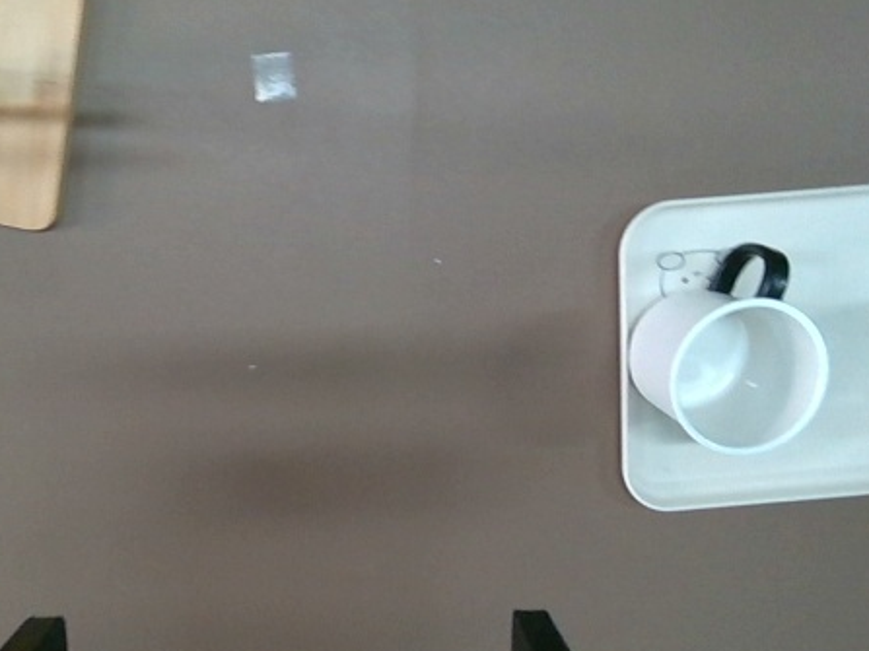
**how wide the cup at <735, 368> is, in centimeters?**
9.7 cm, roughly.

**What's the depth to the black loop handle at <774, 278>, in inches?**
19.2 in.

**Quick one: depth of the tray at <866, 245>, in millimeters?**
That's 518 mm.

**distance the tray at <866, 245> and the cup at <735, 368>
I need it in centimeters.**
Approximately 12.0 cm.

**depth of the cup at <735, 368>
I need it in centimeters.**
That's 53.2 cm.

